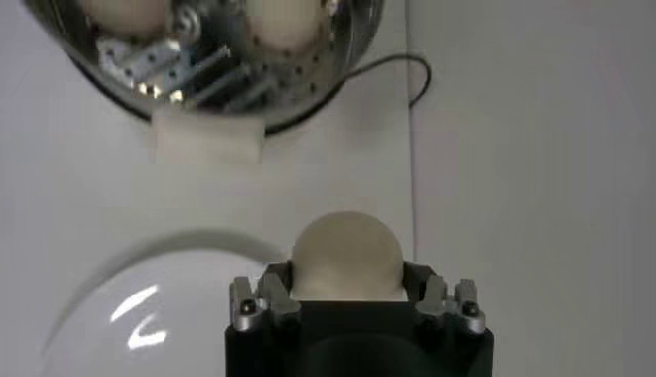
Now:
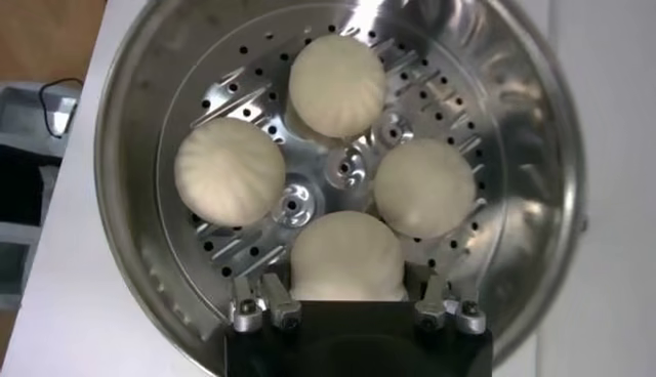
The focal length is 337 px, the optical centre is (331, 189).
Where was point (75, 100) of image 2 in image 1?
out of view
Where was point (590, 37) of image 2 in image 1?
out of view
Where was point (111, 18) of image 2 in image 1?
out of view
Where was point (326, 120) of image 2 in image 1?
out of view
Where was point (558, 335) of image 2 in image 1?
[427, 163]
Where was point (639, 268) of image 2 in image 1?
[480, 108]
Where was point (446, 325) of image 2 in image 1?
on the gripper
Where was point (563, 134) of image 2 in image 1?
out of view
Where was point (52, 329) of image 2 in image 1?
out of view
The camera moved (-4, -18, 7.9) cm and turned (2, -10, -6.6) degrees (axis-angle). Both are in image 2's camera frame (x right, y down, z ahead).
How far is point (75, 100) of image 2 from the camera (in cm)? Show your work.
Same point in image 1: out of view, so can't triangulate
Depth: about 88.7 cm
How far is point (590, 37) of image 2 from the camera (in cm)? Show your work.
Same point in image 1: out of view, so can't triangulate
Depth: about 46.5 cm
